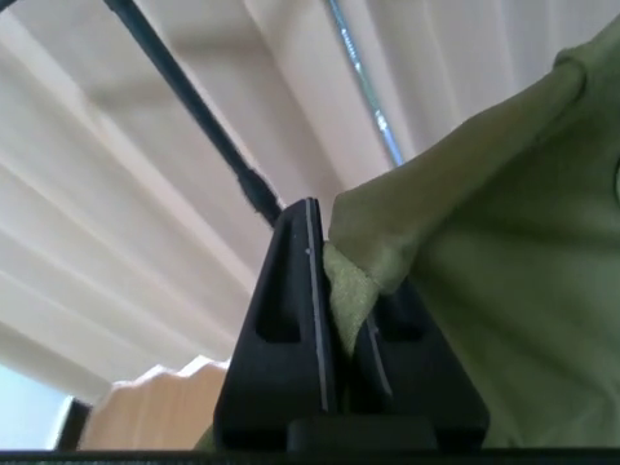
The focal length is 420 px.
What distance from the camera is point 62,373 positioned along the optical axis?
55.21 inches

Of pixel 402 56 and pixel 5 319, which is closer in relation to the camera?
pixel 402 56

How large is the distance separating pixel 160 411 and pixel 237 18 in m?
1.292

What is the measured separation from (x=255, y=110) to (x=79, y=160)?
1.170ft

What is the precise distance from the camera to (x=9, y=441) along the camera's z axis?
1.284m

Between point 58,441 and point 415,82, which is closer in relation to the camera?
point 415,82

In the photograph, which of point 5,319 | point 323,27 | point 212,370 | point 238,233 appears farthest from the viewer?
point 212,370

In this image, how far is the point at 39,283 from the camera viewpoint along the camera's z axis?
1060mm

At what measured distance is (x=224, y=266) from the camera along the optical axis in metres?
1.055

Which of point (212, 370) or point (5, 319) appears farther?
point (212, 370)

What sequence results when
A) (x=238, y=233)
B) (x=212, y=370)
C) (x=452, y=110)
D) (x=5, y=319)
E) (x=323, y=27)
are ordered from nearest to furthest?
(x=323, y=27), (x=452, y=110), (x=238, y=233), (x=5, y=319), (x=212, y=370)

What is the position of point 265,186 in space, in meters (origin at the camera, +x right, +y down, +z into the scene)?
(-0.054, -0.056, 0.517)

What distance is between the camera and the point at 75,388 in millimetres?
1454

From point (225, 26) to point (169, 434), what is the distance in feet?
4.126

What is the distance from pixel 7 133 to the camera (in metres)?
0.722

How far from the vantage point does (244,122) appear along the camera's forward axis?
0.698 m

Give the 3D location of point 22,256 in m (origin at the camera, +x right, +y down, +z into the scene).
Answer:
(-0.680, 0.056, 0.977)

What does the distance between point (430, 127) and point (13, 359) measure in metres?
1.356

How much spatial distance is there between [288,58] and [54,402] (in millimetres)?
1431

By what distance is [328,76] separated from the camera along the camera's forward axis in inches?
25.38

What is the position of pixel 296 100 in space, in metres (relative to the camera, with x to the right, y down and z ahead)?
(-0.023, -0.225, 0.724)

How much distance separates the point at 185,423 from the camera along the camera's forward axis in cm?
136.1

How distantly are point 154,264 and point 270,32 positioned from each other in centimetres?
61.8
